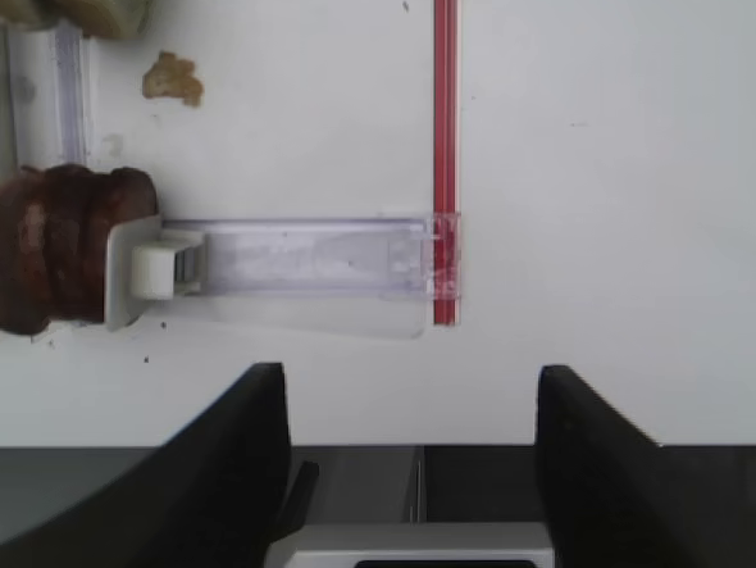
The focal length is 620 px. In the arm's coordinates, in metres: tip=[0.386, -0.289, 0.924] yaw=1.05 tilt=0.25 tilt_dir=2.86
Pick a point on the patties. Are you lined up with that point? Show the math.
Patties: pixel (63, 268)
Where the gripper would land: (432, 264)
Gap right in the image ≈ -0.132 m
Gap up in the image ≈ 0.007 m
Image right, in the arm's axes = (cos(yaw), sin(yaw)) = (cos(1.05), sin(1.05)) = (0.498, 0.867)
Image up, in the arm's axes = (-sin(yaw), cos(yaw)) = (-0.867, 0.498)
Move = gap right · image right + gap up · image up = -0.132 · (0.498, 0.867) + 0.007 · (-0.867, 0.498) = (-0.072, -0.111) m
Goal = tip + move = (0.386, -0.289) + (-0.072, -0.111) = (0.314, -0.400) m
Distance to move = √((-0.072)² + (-0.111)²) = 0.132 m
Lined up (within 0.02 m)? 0.132 ≥ 0.02, so no
